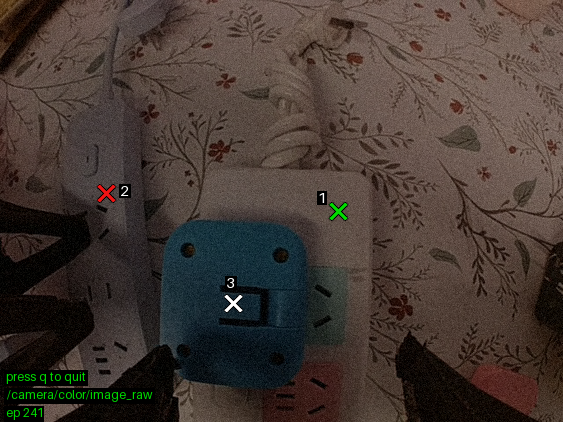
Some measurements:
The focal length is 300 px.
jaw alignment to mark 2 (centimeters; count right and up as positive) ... (-9.3, 3.6)
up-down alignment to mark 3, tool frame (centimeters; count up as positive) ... 1.0
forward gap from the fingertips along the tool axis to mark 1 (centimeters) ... 5.4
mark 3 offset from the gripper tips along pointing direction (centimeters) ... 1.9
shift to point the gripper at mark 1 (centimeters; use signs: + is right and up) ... (2.3, 3.1)
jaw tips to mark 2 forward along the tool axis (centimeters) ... 6.5
